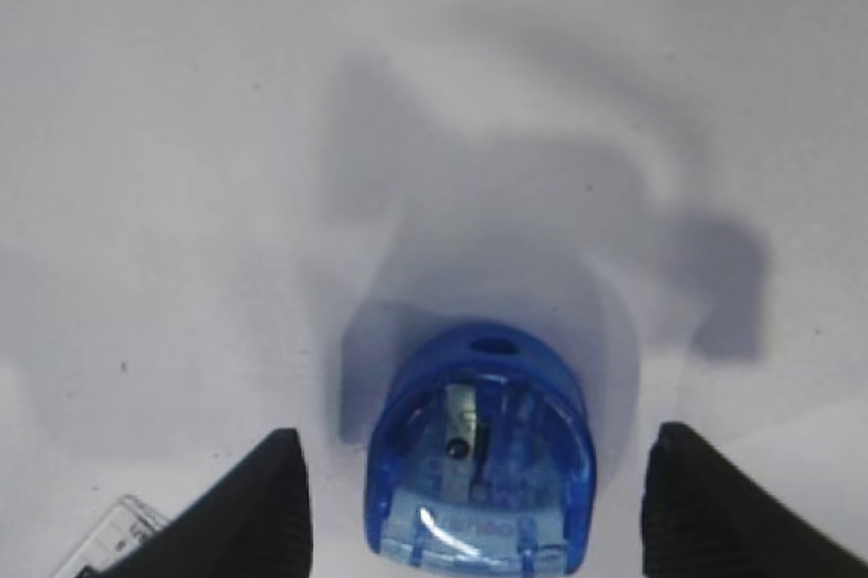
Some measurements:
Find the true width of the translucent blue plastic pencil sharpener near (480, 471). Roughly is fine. 0.04 meters, roughly.
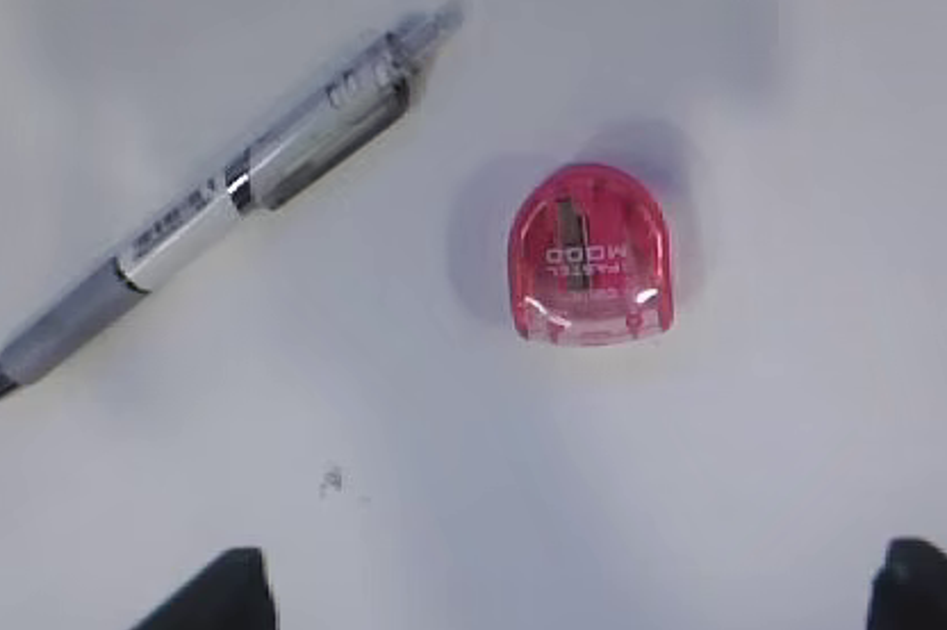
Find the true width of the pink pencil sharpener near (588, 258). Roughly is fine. 0.04 meters, roughly.
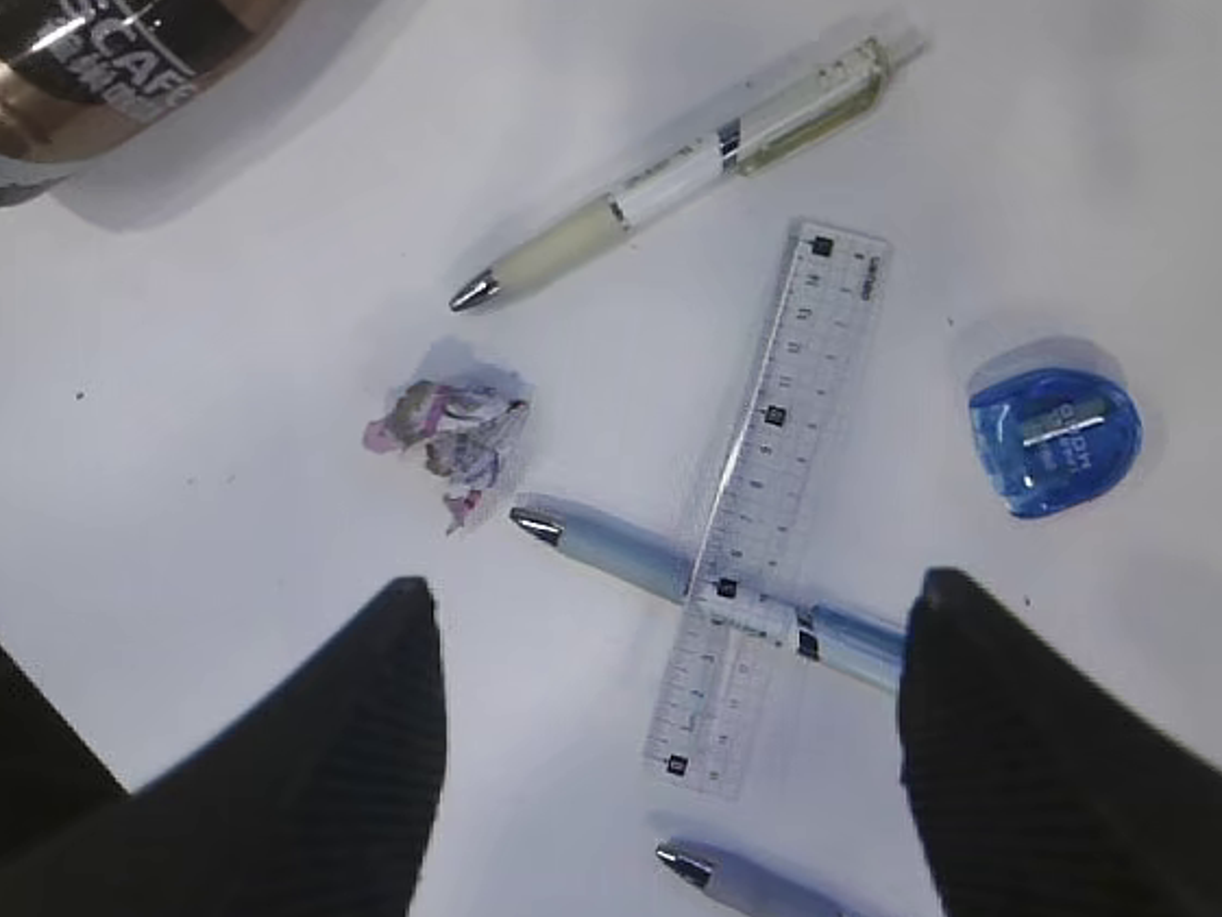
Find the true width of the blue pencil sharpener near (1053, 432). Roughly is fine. 0.04 meters, roughly.
